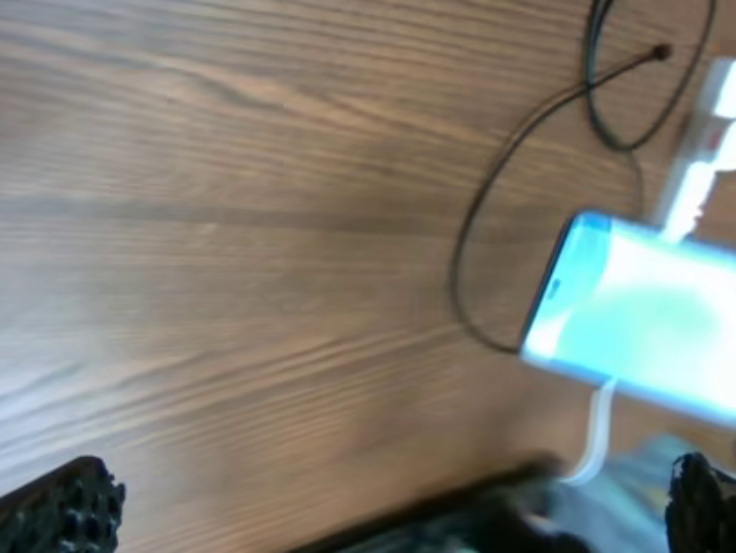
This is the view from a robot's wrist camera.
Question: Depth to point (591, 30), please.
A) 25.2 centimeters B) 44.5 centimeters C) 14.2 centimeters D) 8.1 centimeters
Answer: B

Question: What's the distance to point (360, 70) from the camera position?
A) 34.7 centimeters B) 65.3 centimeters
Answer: A

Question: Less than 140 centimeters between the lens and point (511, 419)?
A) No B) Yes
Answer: B

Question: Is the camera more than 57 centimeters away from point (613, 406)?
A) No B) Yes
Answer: B

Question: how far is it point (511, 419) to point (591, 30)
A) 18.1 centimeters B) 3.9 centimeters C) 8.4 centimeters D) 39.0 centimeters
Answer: D

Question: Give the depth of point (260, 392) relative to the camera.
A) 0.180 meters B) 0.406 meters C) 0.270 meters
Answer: B

